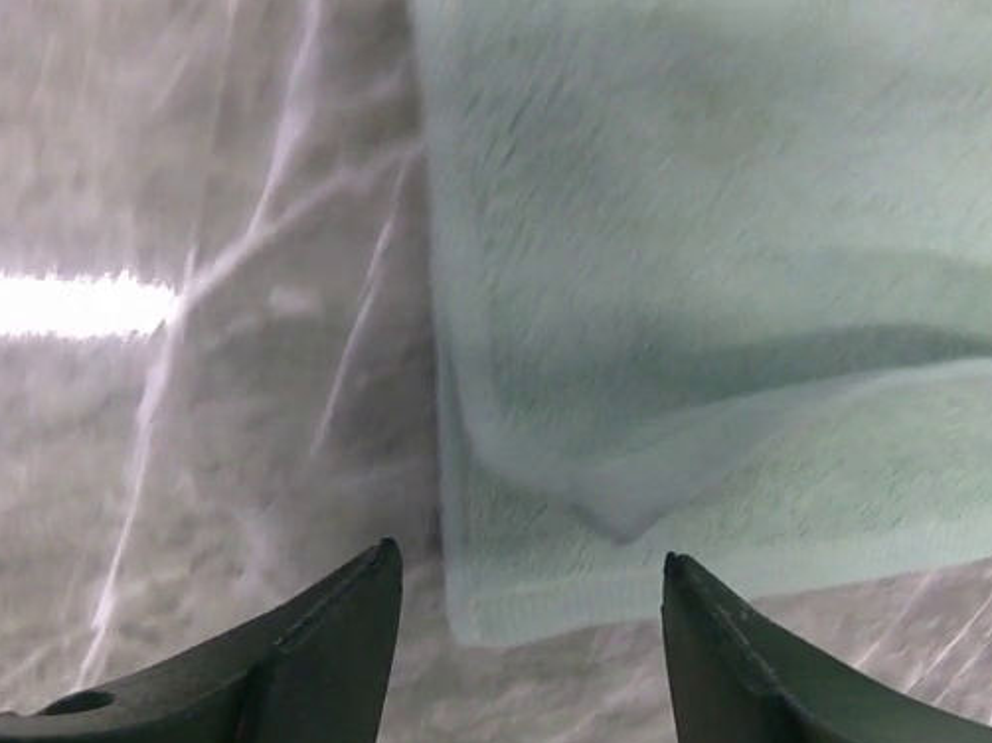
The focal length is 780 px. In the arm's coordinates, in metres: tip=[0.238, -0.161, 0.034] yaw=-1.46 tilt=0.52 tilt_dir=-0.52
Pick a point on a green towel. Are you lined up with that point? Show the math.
Green towel: at (815, 281)
Spot straight below the gripper: (498, 505)
Offset right in the image: about 0.069 m
Offset up in the image: about 0.047 m
Image right, in the arm's axes = (cos(yaw), sin(yaw)) = (cos(-1.46), sin(-1.46)) = (0.111, -0.994)
Image up, in the arm's axes = (-sin(yaw), cos(yaw)) = (0.994, 0.111)
Move = offset right * image right + offset up * image up = 0.069 * (0.111, -0.994) + 0.047 * (0.994, 0.111) = (0.054, -0.063) m
New position = tip + move = (0.238, -0.161) + (0.054, -0.063) = (0.292, -0.224) m
Distance to move = sqrt(0.054^2 + (-0.063)^2) = 0.083 m
Lined up (within 0.02 m)? 0.083 >= 0.02, so no
